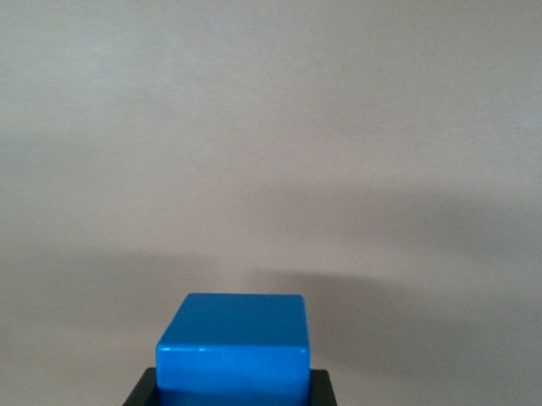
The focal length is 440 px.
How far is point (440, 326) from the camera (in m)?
0.266
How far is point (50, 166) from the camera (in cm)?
25.9
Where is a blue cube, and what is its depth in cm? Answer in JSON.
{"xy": [233, 385], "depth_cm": 13.2}
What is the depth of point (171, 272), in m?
0.270
